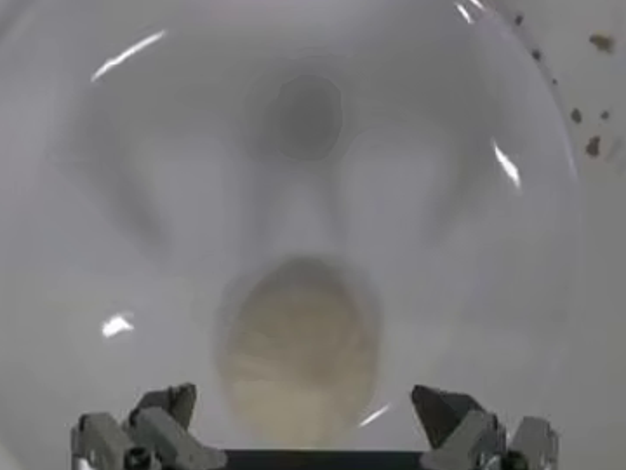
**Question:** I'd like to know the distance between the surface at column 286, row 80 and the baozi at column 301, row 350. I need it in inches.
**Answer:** 5.5 inches

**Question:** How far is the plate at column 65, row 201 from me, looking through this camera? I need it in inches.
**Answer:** 10.5 inches

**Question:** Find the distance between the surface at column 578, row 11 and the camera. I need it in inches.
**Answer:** 12.7 inches

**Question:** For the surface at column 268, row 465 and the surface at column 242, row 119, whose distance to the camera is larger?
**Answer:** the surface at column 242, row 119

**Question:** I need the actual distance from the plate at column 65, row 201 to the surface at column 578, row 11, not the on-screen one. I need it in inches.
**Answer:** 11.3 inches

